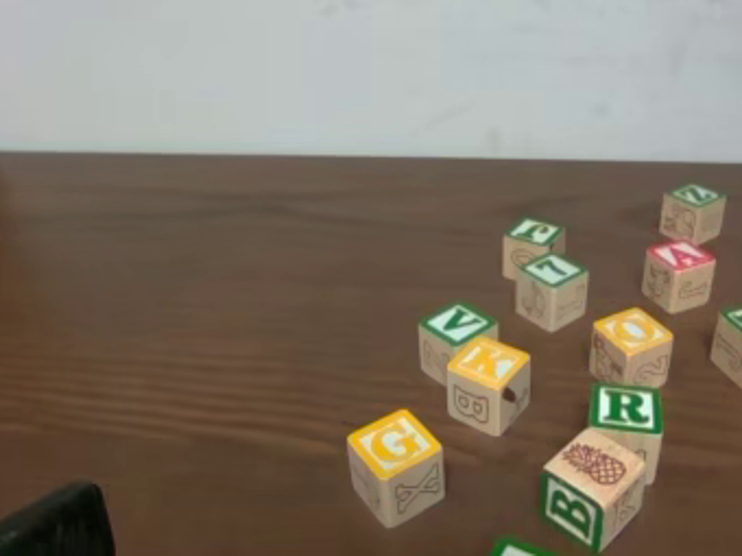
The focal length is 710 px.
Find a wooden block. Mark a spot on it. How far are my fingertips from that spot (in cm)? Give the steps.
Where the fingertips would meet: pixel (438, 524), depth ≈ 9.5 cm
Wooden block: pixel (393, 448), depth ≈ 29.1 cm
Ahead = object depth - fingertip depth = 29.1 - 9.5 = 19.6 cm
Right of the fingertips ≈ -2.0 cm
Down from the fingertips ≈ 3.8 cm
Total distance = √(ahead² + right² + down²) = √(19.6² + (-2.0)² + 3.8²) = 20.1 cm
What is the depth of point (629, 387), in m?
0.316
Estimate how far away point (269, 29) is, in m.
0.591
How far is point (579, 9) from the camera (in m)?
0.550
